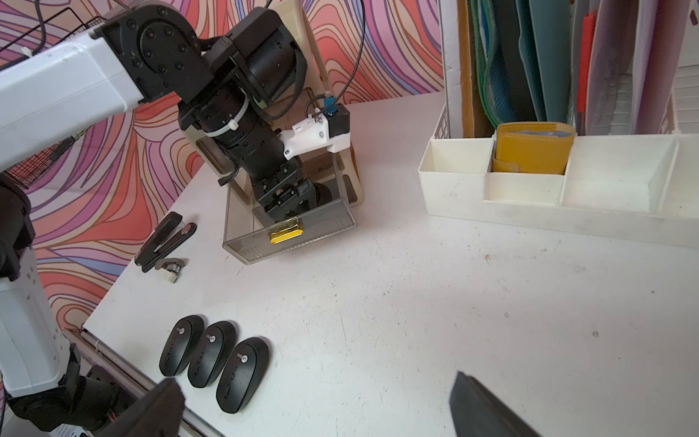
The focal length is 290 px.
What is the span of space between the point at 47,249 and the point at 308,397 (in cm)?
67.2

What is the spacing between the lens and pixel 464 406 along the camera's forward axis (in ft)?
0.285

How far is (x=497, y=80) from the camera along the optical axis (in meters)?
0.380

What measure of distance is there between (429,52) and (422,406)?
2.054 ft

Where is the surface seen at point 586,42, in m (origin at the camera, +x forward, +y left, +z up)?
(0.317, -0.232, 0.162)

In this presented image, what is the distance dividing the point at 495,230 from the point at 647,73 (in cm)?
21.1

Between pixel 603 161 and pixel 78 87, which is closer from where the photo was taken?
pixel 78 87

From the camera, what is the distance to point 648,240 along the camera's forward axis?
1.231ft

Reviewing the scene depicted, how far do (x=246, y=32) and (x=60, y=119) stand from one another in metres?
0.179

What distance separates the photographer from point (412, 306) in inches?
16.01

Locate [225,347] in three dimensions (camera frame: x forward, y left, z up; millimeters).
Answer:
(427, 196, -189)

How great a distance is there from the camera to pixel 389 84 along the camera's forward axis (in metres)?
0.730

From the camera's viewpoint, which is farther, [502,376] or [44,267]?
[44,267]

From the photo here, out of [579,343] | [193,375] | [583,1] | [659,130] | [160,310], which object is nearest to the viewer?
[583,1]

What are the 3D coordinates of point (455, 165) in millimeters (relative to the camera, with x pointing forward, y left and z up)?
(469, -161, 76)

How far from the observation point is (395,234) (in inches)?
19.15

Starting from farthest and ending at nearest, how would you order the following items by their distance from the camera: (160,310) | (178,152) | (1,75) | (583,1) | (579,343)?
(178,152) → (160,310) → (579,343) → (583,1) → (1,75)

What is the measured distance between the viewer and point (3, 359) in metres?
0.311

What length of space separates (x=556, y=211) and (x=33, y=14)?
99.1 centimetres

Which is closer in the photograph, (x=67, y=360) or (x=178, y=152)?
(x=67, y=360)

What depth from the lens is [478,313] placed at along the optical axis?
379mm

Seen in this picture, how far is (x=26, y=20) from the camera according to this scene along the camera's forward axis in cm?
52.5

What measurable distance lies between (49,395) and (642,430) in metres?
0.695
